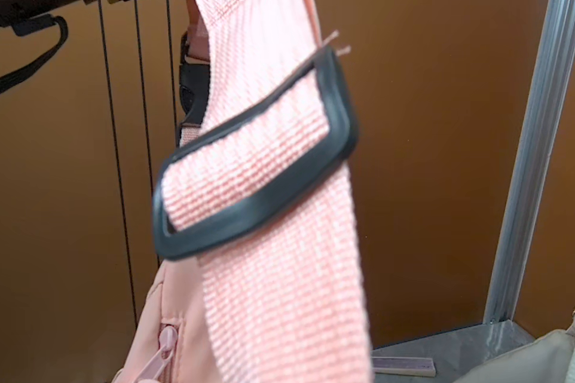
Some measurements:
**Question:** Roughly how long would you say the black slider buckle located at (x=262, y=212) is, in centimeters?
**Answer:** That's around 4.5 centimeters.

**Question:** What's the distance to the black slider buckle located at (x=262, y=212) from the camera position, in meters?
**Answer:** It's roughly 0.069 meters from the lens.

